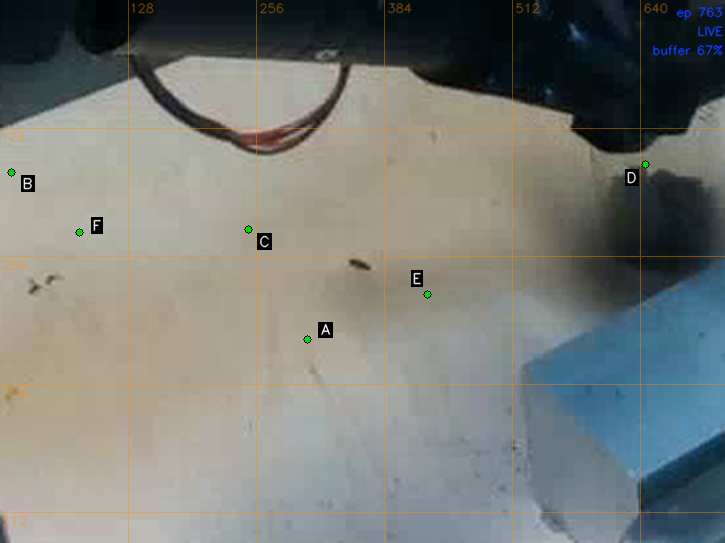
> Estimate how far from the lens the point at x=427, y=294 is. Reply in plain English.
Estimated at 20 inches.
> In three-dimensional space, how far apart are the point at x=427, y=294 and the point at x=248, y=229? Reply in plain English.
They're about 3 inches apart.
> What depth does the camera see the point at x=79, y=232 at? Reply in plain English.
Depth: 22 inches.
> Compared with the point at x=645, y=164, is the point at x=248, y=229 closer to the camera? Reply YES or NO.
NO.
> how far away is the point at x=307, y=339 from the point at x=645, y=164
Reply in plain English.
About 5 inches.
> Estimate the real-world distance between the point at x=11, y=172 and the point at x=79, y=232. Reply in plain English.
About 2 inches.
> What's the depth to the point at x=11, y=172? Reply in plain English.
23 inches from the camera.
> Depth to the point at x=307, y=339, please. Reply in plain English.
20 inches from the camera.
